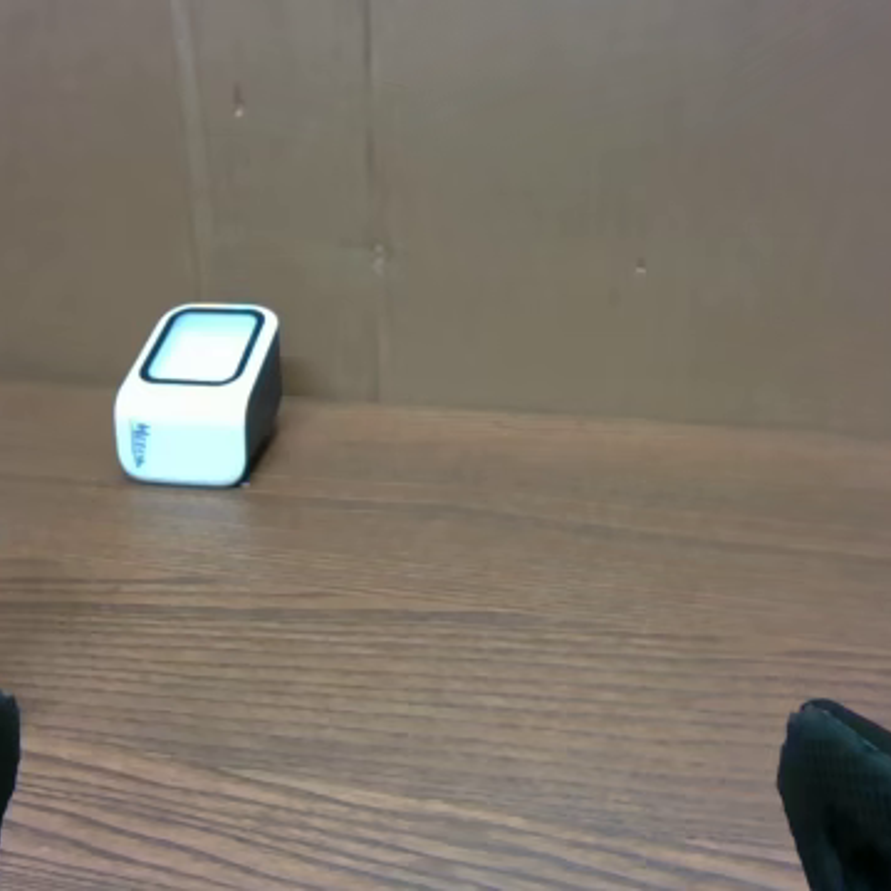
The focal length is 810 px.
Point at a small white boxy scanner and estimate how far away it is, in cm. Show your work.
Location: (201, 387)
Edges: (117, 396), (280, 396)
Apparent span = 280 − 117 = 163 px
Physical span ≈ 11.1 cm
Depth = focal length × physical span / apparent span = 810 × 11.1 / 163 = 55.2 cm
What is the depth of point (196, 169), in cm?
61.3
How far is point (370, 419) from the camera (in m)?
0.625
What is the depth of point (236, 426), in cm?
50.7
